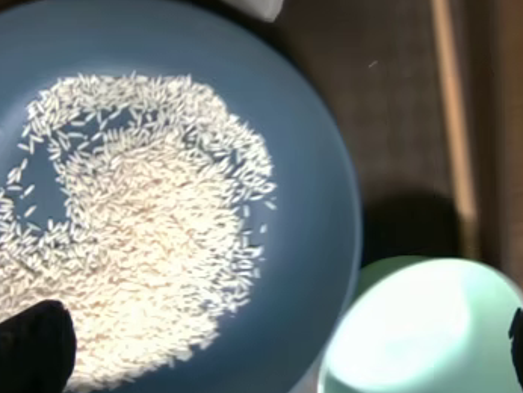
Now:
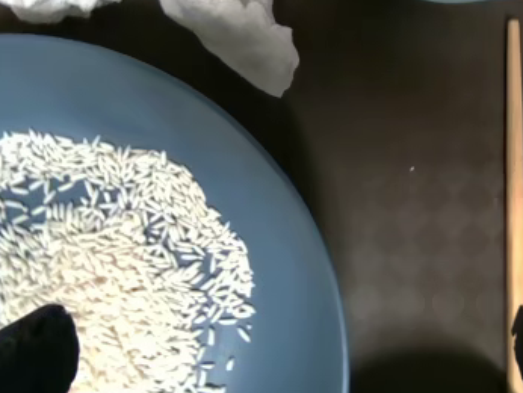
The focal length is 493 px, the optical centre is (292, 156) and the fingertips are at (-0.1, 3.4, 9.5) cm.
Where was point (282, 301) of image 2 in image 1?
[299, 171]
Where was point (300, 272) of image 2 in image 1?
[313, 144]
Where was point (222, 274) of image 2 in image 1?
[247, 162]
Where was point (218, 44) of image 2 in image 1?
out of view
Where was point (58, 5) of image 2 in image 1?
out of view
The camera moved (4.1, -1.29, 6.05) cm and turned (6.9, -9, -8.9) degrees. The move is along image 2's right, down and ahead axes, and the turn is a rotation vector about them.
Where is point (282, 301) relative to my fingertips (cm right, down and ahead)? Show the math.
Same point in image 1: (299, 171)
Lens distortion: small
With the camera's turn undone = (299, 171) rotated by (-6.9, 9, 8.9) degrees = (370, 239)
Disparity in x = 370 - 282 = 88 px
Pixels from centre = 370 - 292 = 78 px
Depth = (focal length * move right - pixels from centre * move ahead) / disparity = (493 * 4.1 - 78 * 6.05) / 88 = (2021.3 - 471.9) / 88 = 1549.4 / 88 = 17.6 cm
Right of the camera = (x - centre x) * depth / focal length = (282 - 292) * 17.6 / 493 = -0.4 cm
Down from the camera = (y - centre y) * depth / focal length = (301 - 156) * 17.6 / 493 = 5.2 cm
From the fingertips = (right, down, depth) - fingertips = (-0.4, 5.2, 17.6) - (-0.1, 3.4, 9.5) = (-0.3, 1.8, 8.1) cm
Is that point where the fingertips would close? no
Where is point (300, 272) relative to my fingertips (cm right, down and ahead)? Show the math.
Same point in image 1: (313, 144)
Lens distortion: small
With the camera's turn undone = (313, 144) rotated by (-6.9, 9, 8.9) degrees = (389, 213)
Disparity in x = 389 - 300 = 89 px
Pixels from centre = 389 - 292 = 97 px
Depth = (focal length * move right - pixels from centre * move ahead) / disparity = (493 * 4.1 - 97 * 6.05) / 89 = (2021.3 - 586.85) / 89 = 1434.45 / 89 = 16.1 cm
Right of the camera = (x - centre x) * depth / focal length = (300 - 292) * 16.1 / 493 = 0.3 cm
Down from the camera = (y - centre y) * depth / focal length = (272 - 156) * 16.1 / 493 = 3.8 cm
From the fingertips = (right, down, depth) - fingertips = (0.3, 3.8, 16.1) - (-0.1, 3.4, 9.5) = (0.4, 0.4, 6.6) cm
Is that point where the fingertips would close? no
